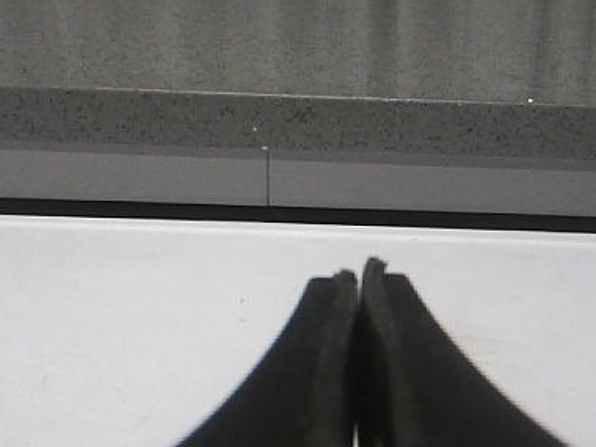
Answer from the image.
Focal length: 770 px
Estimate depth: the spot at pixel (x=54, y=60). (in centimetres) 56.3 cm
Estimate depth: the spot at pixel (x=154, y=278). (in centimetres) 48.7 cm
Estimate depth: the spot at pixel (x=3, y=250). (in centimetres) 51.7 cm
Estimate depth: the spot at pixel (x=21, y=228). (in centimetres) 54.2 cm
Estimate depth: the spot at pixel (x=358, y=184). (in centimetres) 54.2 cm
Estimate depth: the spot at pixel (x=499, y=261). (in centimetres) 50.2 cm
